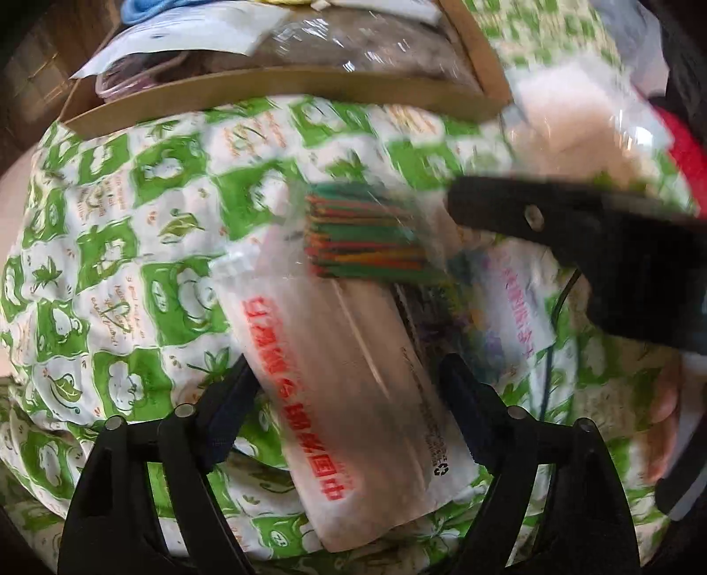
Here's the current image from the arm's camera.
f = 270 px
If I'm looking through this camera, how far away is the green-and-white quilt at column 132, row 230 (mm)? Roughly 92 mm from the viewpoint.
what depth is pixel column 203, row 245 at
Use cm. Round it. I'd estimate 10 cm.
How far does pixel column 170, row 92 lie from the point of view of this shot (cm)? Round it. Pixel column 170, row 92 sits about 10 cm away.
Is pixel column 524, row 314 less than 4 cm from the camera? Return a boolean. False
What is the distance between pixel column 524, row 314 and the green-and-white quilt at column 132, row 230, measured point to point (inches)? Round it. Roughly 7 in in a straight line.
